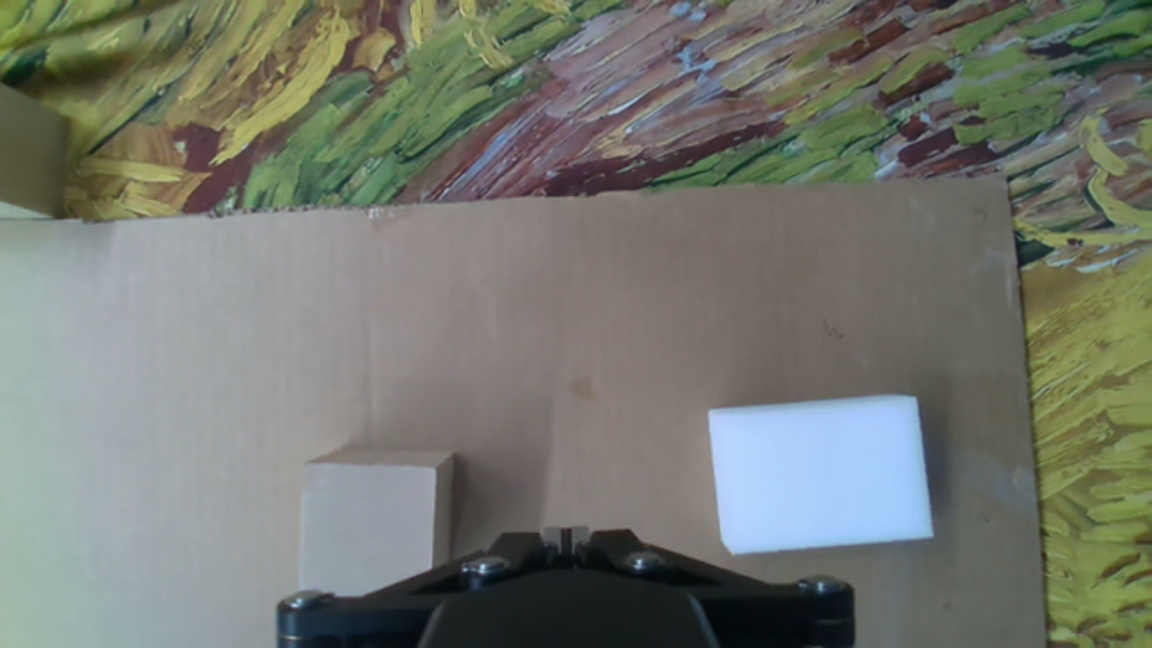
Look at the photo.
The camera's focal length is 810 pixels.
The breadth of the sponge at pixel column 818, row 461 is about 6.9 cm.
